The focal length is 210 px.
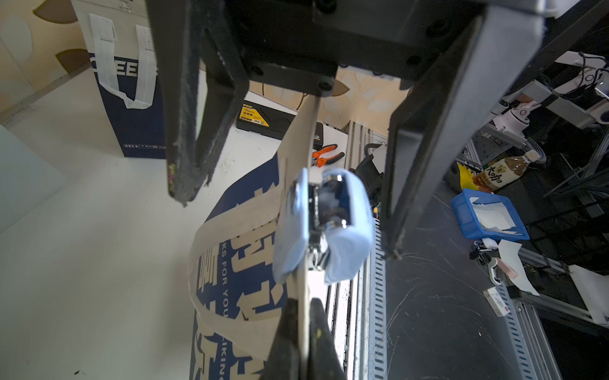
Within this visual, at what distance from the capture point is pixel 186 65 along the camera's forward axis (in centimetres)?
6.9

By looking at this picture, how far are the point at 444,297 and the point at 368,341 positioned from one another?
0.763 ft

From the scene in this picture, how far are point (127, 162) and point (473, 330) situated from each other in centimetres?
82.6

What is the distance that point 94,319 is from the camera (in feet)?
1.014

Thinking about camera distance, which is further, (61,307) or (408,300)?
(408,300)

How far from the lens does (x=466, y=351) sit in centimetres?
44.9

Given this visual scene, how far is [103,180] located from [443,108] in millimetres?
546

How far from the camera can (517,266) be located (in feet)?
1.912

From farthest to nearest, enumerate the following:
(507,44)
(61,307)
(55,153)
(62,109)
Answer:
(62,109) > (55,153) > (61,307) > (507,44)

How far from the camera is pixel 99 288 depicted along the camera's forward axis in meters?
0.327

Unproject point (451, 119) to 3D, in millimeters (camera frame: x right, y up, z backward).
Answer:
(50, 22, -71)

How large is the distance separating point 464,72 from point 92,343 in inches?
18.79

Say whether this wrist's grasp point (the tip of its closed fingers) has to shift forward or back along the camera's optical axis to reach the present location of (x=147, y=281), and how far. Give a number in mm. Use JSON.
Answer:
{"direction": "forward", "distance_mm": 254}

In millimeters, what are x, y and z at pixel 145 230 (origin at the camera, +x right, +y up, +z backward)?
(-287, -69, -386)

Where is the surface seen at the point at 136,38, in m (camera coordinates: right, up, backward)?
(-0.256, 0.217, -0.326)

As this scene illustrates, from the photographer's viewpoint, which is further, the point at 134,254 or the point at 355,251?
the point at 134,254

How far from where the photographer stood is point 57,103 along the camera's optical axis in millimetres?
459

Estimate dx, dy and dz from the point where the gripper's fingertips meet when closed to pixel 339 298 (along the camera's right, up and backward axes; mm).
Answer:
(73, -156, -334)

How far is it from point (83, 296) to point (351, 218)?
1.449 ft

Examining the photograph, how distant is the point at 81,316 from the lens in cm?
30.7

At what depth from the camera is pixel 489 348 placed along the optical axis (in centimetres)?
46.8

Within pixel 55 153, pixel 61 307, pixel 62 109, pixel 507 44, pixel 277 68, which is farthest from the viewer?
pixel 62 109

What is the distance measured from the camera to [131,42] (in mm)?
327

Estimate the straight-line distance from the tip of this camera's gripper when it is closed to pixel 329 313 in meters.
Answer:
0.363

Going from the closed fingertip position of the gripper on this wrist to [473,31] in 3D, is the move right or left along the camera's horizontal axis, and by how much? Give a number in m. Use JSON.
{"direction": "right", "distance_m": 0.050}

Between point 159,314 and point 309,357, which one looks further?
point 159,314

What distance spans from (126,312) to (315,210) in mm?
397
